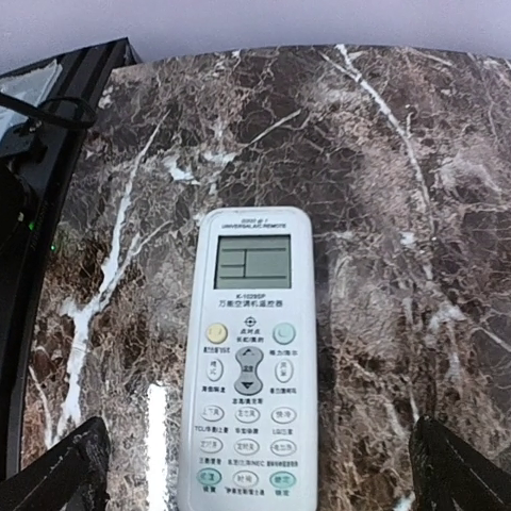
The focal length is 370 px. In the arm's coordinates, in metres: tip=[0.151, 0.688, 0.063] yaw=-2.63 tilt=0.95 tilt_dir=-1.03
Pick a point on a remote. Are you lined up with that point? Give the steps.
Remote: at (248, 457)
Going straight down, the gripper lands at: (263, 441)
Error right in the image ≈ -0.005 m
Error up in the image ≈ -0.006 m
Image right, in the arm's axes = (cos(yaw), sin(yaw)) = (cos(-2.63), sin(-2.63)) = (-0.872, -0.490)
Image up, in the arm's axes = (-sin(yaw), cos(yaw)) = (0.490, -0.872)
Move = error right × image right + error up × image up = -0.005 × (-0.872, -0.490) + (-0.006) × (0.490, -0.872) = (0.001, 0.008) m
New position = tip + move = (0.151, 0.688) + (0.001, 0.008) = (0.152, 0.696) m
Length of the move = √(0.001² + 0.008²) = 0.008 m
Lined up (within 0.02 m)? 0.008 < 0.02, so yes
